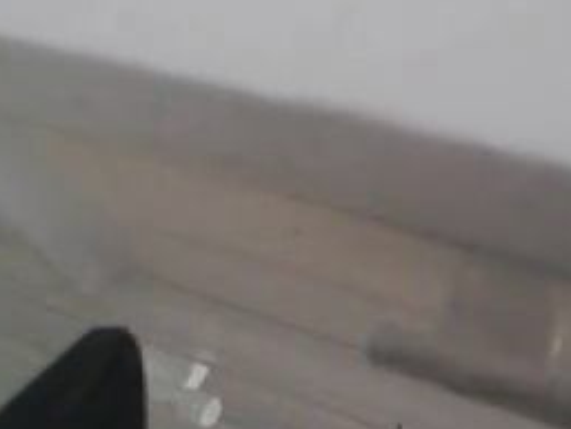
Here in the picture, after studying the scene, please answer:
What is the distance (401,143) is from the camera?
9.6 centimetres

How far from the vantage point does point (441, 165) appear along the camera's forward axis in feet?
0.314

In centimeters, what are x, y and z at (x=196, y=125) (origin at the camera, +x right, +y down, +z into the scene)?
(-0.9, -0.9, 11.1)

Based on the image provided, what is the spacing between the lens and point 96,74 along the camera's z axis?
0.367 ft

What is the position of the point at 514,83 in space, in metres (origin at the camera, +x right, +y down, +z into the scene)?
(0.019, -0.011, 0.091)

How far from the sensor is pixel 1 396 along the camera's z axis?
387 millimetres

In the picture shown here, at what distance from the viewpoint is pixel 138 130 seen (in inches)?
4.65

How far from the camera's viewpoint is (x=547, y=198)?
9.2cm

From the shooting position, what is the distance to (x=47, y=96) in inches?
4.80

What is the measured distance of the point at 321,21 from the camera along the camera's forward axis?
0.101m

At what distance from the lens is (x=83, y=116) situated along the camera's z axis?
122 millimetres
